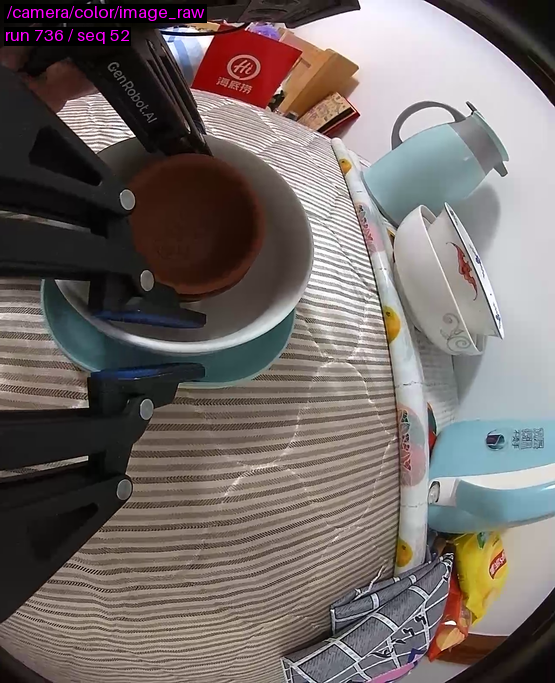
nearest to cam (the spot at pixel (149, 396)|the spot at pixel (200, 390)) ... The spot at pixel (149, 396)
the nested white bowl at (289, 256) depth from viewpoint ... 13.7 cm
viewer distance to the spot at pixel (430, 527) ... 20.7 cm
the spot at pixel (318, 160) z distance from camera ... 29.9 cm
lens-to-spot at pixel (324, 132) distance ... 56.5 cm
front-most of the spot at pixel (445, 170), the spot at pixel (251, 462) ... The spot at pixel (251, 462)
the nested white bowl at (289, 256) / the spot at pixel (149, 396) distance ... 10.2 cm
